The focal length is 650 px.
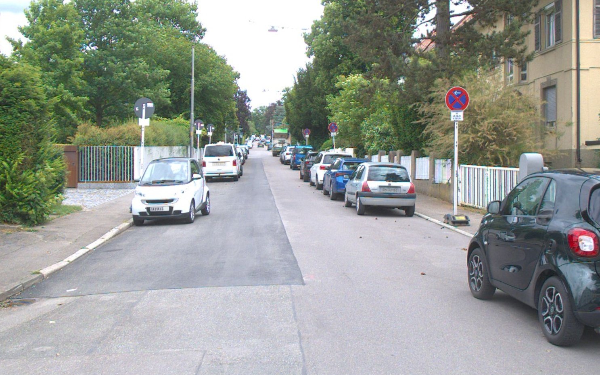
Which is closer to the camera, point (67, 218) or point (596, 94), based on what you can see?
point (67, 218)

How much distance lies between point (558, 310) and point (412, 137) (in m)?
20.5

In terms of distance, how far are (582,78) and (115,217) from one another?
1892 cm

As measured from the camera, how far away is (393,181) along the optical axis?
1781 centimetres

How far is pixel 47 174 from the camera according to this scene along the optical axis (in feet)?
47.6

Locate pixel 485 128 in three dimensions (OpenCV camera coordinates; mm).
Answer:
(5965, -1789, 20929)

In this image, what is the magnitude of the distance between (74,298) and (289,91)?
223 ft

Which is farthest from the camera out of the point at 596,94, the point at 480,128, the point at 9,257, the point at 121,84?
the point at 121,84

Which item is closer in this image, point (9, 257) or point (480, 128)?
point (9, 257)

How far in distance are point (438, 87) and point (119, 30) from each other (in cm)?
2386

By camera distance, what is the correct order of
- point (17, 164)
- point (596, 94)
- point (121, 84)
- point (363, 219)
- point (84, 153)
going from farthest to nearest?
1. point (121, 84)
2. point (84, 153)
3. point (596, 94)
4. point (363, 219)
5. point (17, 164)

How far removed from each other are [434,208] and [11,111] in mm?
12466

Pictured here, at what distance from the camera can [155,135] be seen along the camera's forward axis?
3328 cm

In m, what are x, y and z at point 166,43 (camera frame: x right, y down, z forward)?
(-10.68, -10.96, 51.72)

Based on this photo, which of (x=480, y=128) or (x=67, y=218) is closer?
(x=67, y=218)

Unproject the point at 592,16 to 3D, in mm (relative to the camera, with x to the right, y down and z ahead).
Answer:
(11534, -6435, 25591)

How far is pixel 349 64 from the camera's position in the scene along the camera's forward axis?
5610cm

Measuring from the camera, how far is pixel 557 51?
27021 millimetres

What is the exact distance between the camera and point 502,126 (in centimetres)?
2130

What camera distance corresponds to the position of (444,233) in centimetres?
1427

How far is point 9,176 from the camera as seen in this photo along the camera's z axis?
13.7m

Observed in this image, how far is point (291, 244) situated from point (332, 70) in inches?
1866

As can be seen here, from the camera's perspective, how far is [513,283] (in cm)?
691
